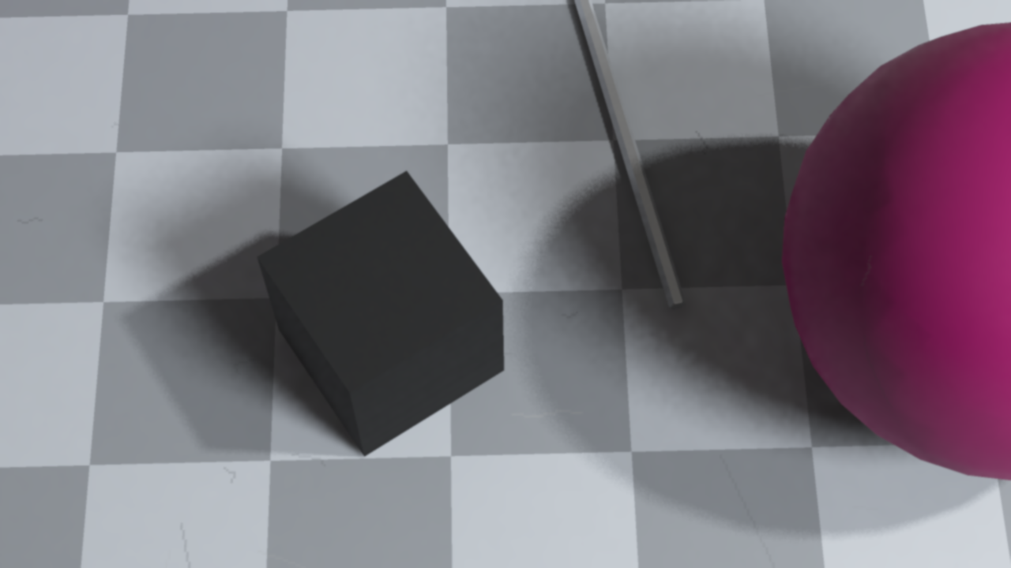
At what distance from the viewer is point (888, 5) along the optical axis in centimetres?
34.9

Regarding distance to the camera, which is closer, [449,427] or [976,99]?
[976,99]

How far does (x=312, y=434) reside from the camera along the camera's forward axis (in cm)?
31.0

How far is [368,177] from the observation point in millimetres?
332

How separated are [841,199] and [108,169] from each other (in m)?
0.14

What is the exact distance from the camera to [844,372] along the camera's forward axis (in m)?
0.27

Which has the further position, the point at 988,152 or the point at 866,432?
the point at 866,432

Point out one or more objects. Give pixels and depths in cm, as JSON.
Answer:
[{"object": "block", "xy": [385, 312], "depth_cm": 28.7}]

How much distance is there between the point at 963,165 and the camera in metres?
0.25

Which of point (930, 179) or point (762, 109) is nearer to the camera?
point (930, 179)

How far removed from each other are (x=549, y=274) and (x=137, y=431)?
0.08 metres

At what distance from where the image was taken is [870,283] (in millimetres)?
260

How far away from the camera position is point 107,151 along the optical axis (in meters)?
0.34

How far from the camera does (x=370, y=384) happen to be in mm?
283

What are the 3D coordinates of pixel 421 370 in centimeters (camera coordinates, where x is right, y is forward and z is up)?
(-1.4, 29.1, -1.4)

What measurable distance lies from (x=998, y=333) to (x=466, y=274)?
8.7cm

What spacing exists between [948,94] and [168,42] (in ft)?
0.52

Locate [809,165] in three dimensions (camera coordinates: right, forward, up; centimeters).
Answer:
(4.9, 27.9, 1.9)
